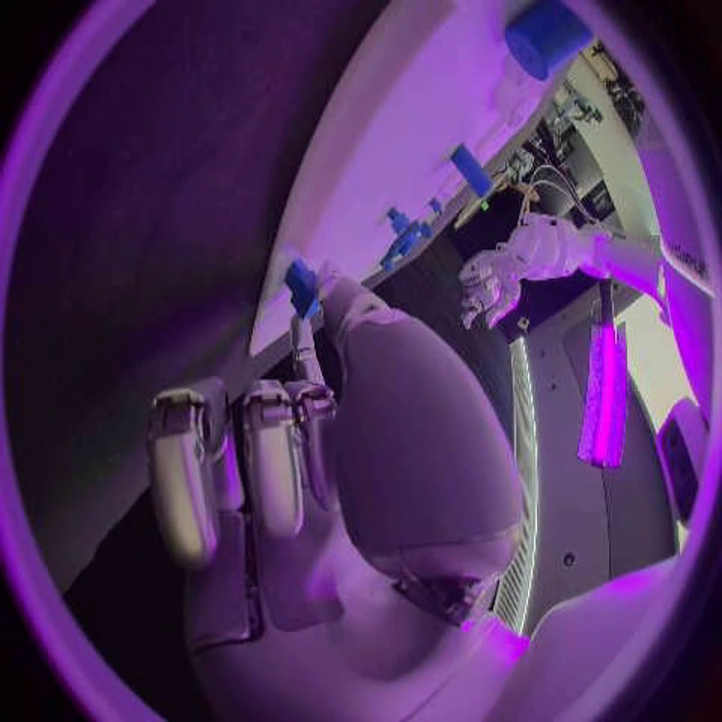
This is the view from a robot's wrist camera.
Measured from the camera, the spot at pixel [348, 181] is 8.7 cm away.
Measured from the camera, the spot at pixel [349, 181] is 8.7 cm away.
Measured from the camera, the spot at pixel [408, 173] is 11.5 cm away.
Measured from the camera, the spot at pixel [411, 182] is 13.2 cm away.
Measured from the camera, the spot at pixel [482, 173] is 11.5 cm away.
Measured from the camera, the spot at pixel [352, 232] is 14.4 cm away.
